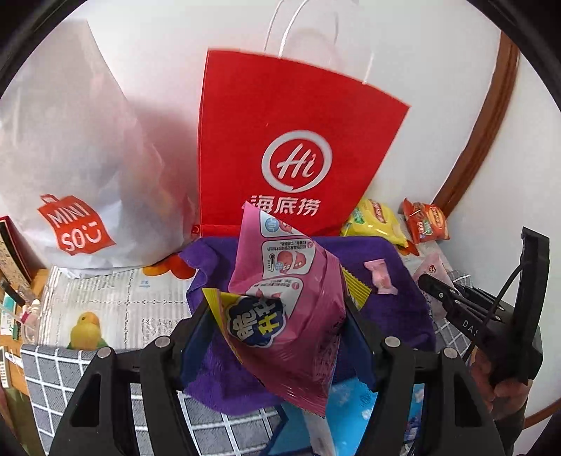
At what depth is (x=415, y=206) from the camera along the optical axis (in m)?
0.479

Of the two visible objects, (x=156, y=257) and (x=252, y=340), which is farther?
(x=156, y=257)

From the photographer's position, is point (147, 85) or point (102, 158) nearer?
point (102, 158)

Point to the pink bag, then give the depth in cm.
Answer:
[291, 309], 9.5 cm

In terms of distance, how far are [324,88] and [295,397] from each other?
25.3 centimetres

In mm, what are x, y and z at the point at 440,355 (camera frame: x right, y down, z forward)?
(67, 46, 60)

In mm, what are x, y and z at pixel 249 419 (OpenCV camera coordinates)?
(-30, 191, 176)

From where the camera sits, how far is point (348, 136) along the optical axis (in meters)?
0.217

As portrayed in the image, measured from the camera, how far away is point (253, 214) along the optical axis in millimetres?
105

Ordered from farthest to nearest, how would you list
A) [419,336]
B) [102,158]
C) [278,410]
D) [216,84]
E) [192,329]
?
[419,336], [278,410], [216,84], [102,158], [192,329]

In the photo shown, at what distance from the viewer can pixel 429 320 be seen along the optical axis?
0.269 metres

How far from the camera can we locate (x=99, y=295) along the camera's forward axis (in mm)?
220

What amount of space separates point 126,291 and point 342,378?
29.2 centimetres

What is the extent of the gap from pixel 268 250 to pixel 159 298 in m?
0.218

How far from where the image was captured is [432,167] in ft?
1.501

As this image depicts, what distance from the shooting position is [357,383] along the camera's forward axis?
176 mm

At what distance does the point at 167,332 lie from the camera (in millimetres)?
223

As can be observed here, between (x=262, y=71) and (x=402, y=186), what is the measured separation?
47.9 cm
